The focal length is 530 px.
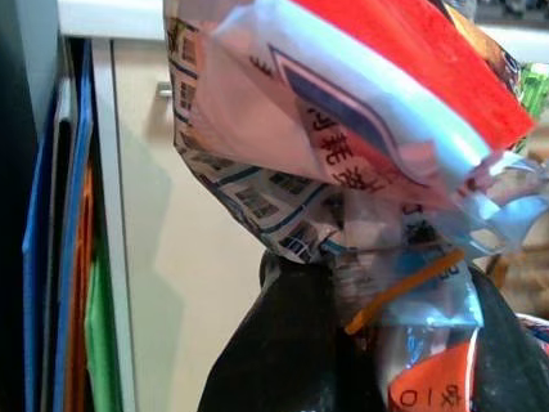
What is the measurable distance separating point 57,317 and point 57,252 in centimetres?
8.2

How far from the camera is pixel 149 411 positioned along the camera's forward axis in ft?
2.833

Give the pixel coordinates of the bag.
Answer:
(333, 113)

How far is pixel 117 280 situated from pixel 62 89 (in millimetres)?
271

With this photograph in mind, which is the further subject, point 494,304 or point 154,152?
point 154,152

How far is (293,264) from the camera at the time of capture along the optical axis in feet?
0.259

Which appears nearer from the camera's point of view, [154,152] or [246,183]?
[246,183]

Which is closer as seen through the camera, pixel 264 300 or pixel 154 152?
pixel 264 300

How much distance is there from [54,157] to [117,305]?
288 mm

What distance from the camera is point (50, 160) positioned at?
1.744 feet

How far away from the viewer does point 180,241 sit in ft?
2.332

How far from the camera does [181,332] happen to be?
793 millimetres

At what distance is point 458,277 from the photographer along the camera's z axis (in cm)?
6.5

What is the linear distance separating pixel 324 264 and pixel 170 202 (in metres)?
0.618

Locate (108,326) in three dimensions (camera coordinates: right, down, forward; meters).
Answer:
(-0.227, 0.166, 0.746)

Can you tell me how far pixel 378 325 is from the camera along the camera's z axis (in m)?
0.065

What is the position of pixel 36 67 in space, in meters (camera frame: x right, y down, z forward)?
(-0.443, -0.259, 1.024)

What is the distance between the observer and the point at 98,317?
68.6cm
